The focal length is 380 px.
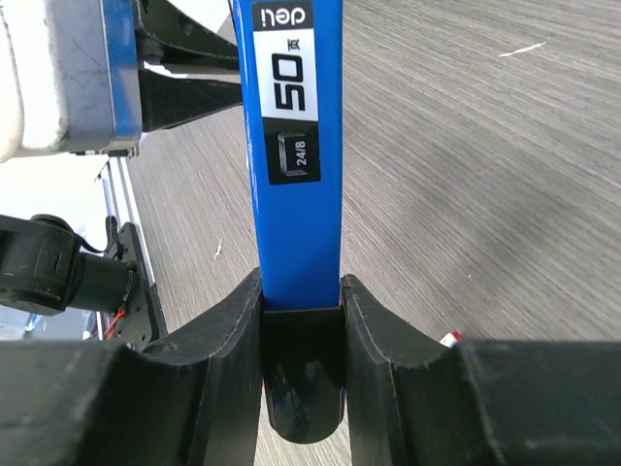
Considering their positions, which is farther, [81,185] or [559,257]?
[81,185]

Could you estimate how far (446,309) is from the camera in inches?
8.47

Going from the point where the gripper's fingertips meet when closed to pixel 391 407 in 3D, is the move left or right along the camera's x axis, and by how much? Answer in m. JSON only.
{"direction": "right", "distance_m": 0.016}

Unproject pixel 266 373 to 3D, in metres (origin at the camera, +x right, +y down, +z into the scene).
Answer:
(-0.015, 0.045, 0.122)

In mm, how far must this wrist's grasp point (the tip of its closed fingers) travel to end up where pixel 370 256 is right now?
118

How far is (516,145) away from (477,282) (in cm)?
8.3

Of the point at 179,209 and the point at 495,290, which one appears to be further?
the point at 179,209

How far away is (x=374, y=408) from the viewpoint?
81 mm

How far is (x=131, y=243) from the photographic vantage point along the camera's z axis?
484 millimetres

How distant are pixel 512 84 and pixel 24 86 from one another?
247 millimetres

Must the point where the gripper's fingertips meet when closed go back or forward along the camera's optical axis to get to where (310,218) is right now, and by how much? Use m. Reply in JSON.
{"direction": "back", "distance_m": 0.039}

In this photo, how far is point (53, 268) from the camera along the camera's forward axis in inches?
14.33

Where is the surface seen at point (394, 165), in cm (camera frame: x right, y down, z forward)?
(5.9, -4.8, 27.0)

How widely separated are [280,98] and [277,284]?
5.4cm

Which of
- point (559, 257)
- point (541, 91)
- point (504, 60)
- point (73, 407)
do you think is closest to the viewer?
point (73, 407)

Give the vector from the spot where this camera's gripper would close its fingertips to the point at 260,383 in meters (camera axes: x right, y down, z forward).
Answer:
(-0.014, 0.033, -0.023)

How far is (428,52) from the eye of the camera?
28.2 centimetres

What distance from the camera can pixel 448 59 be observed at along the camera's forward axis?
268 mm

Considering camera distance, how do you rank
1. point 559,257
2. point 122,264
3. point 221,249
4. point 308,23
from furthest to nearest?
point 122,264 → point 221,249 → point 559,257 → point 308,23

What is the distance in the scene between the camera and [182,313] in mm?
381

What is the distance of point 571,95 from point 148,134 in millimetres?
553

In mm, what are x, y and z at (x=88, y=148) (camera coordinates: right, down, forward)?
(-54, -20, 91)

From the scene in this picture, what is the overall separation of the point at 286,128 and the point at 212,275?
0.293 metres

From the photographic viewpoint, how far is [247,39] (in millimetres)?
88

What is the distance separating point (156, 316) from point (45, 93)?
0.366 m

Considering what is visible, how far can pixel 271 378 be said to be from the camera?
0.123 meters

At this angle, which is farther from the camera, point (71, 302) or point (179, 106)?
point (71, 302)
